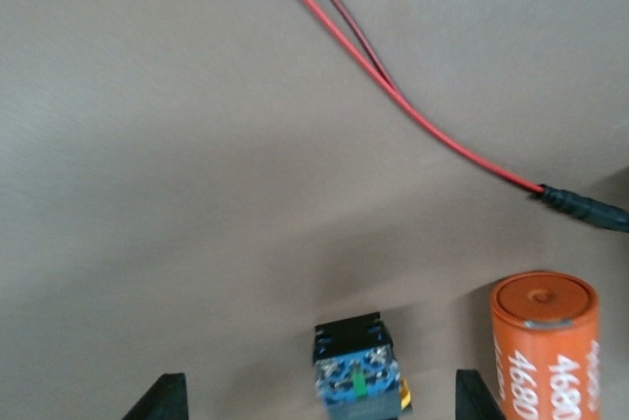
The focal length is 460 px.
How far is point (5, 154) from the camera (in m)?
0.180
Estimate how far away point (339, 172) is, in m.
0.196
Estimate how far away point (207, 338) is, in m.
0.214
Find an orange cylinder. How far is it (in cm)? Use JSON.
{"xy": [546, 312], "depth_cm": 19.2}
